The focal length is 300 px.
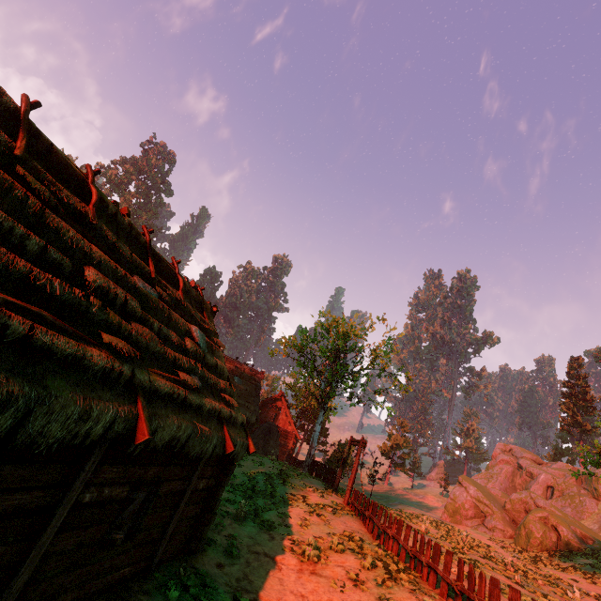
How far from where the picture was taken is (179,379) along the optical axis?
7555 mm

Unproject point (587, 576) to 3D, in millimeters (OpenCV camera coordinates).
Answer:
(19049, 18301, 19953)

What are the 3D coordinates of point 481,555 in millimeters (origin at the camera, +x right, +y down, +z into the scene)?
(10894, 15365, 18109)

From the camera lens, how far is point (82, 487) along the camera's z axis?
16.8ft

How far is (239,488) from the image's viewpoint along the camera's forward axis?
58.5 ft

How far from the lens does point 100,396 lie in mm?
4863

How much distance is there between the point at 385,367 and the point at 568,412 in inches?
1414

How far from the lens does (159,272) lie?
9820 mm

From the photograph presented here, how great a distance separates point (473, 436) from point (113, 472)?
251 ft

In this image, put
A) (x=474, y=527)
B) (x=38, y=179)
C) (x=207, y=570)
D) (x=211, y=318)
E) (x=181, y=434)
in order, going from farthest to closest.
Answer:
(x=474, y=527)
(x=211, y=318)
(x=207, y=570)
(x=181, y=434)
(x=38, y=179)

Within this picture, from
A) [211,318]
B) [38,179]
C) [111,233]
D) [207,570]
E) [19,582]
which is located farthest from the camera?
[211,318]

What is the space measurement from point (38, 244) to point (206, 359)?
19.6ft

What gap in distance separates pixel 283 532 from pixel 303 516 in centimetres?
262

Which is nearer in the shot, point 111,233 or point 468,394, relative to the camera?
point 111,233

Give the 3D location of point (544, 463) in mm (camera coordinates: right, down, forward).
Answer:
(35174, 23517, 43375)

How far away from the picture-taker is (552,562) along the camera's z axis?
2256cm

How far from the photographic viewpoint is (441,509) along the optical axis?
38.8m

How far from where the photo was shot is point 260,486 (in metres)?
18.2

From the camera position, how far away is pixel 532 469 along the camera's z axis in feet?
131

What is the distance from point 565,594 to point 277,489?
15517 mm

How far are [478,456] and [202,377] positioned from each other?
74.7 meters

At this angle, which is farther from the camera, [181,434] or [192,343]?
[192,343]

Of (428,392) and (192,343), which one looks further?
(428,392)
